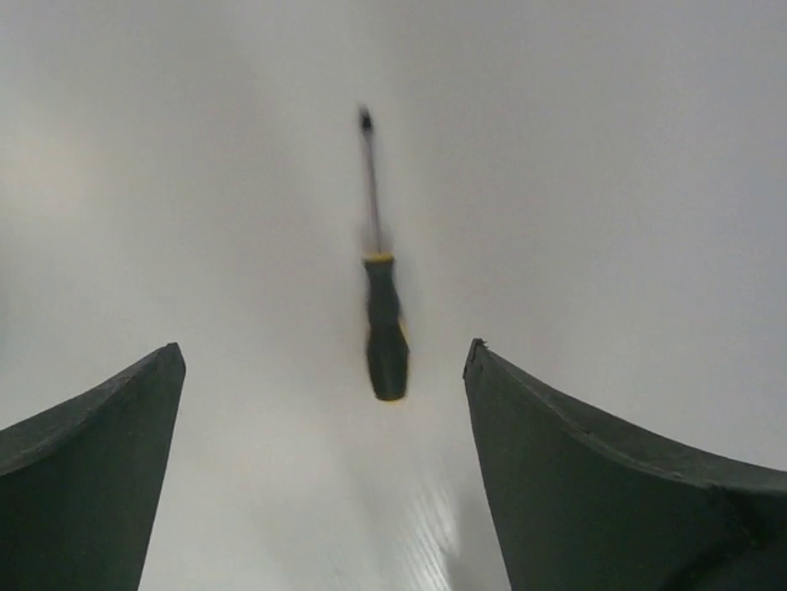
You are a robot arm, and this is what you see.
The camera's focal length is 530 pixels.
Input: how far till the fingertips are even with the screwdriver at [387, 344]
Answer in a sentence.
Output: Counting only the direction the gripper points, the screwdriver at [387, 344] is ahead of the jaw tips by 8.6 cm.
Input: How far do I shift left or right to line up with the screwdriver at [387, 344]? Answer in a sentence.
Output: For the fingers to line up with the screwdriver at [387, 344], the hand should shift 3.5 cm right.
